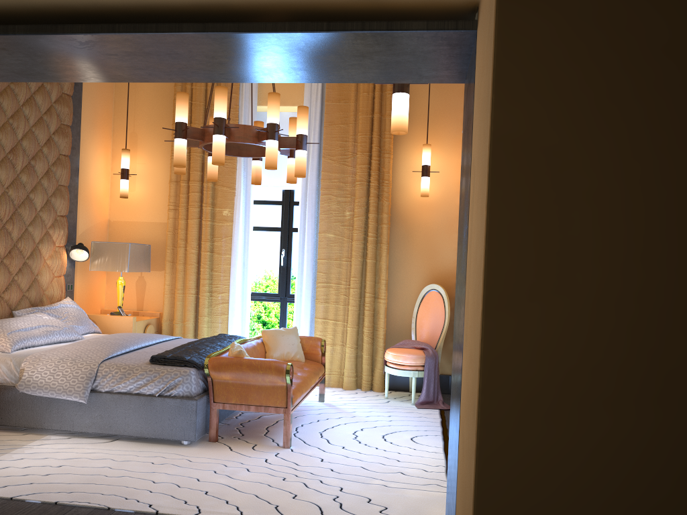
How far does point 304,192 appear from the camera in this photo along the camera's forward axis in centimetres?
635

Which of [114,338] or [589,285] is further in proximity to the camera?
[114,338]

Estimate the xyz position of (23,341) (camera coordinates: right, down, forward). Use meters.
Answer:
(-2.44, 0.55, 4.54)

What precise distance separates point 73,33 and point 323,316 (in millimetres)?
4346

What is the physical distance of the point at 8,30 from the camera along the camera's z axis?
2264 mm

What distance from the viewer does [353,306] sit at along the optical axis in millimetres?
6140

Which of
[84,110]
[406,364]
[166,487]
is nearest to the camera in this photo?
[166,487]

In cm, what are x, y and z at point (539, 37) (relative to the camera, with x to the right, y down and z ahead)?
(49, -58, 148)

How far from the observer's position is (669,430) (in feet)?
4.72

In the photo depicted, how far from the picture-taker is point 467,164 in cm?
222

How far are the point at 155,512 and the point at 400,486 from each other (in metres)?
1.38

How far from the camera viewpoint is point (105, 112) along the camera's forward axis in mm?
6577

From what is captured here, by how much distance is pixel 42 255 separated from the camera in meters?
5.46

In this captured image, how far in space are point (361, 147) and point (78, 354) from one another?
3.37m

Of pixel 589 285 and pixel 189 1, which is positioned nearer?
pixel 589 285

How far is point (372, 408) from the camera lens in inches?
212

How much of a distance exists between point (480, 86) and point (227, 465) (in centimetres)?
285

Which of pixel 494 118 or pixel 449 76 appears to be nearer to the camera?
pixel 494 118

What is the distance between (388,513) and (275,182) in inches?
172

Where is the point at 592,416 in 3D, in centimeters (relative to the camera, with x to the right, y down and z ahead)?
(61, 36, 146)

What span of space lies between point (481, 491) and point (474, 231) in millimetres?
738

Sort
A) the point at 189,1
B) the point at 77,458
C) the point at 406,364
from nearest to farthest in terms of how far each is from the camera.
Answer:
the point at 189,1 < the point at 77,458 < the point at 406,364

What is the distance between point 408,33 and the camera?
82.3 inches
